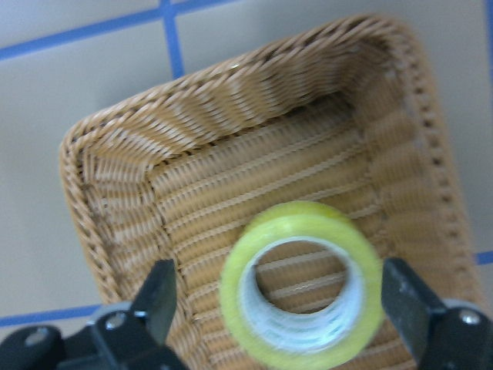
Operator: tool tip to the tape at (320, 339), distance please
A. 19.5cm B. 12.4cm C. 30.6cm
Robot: B
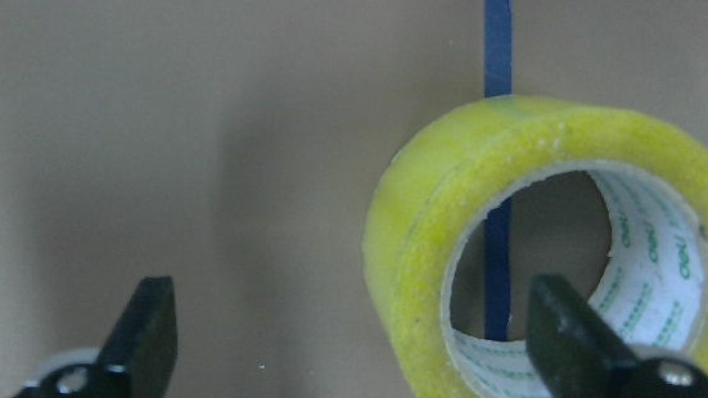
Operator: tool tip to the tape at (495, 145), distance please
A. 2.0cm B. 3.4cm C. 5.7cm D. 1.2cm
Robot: C
